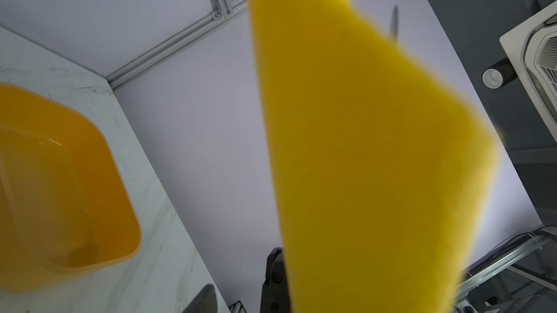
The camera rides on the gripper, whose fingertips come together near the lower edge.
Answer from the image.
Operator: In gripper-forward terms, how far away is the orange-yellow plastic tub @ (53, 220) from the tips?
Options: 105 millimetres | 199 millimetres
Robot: 199 millimetres
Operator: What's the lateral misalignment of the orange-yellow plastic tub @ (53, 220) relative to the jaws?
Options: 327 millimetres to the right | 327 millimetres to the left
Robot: 327 millimetres to the left
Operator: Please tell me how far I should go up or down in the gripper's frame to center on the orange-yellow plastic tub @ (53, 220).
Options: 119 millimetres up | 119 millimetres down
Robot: 119 millimetres down
